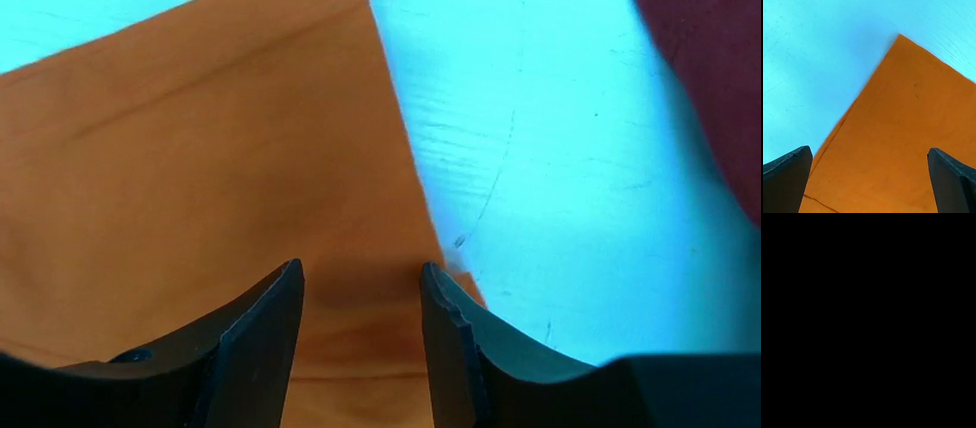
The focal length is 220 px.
**Is the orange t-shirt at (924, 143) rightward of where the gripper currently is? (yes/no)**
Yes.

**Distance of the orange t-shirt at (924, 143) from the lens? Round it. Use a full sentence.**
The camera sees the orange t-shirt at (924, 143) at a depth of 11 in.

